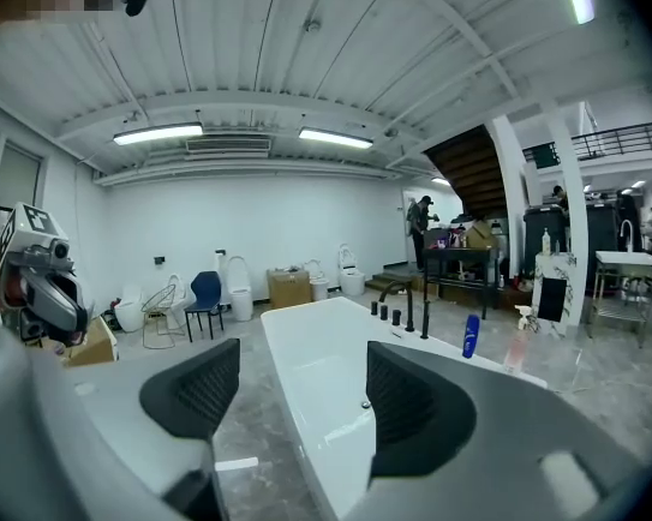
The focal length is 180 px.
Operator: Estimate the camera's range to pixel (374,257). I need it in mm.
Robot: Pixel (374,257) sits about 4423 mm away.
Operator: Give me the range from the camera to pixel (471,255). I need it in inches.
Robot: Pixel (471,255) sits about 80.7 in away.
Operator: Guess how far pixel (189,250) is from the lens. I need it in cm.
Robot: 274.7 cm, roughly.
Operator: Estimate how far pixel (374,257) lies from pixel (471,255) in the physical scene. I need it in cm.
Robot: I'd say 247.2 cm.
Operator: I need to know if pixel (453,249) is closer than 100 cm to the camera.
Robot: no
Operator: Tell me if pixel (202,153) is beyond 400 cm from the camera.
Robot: no
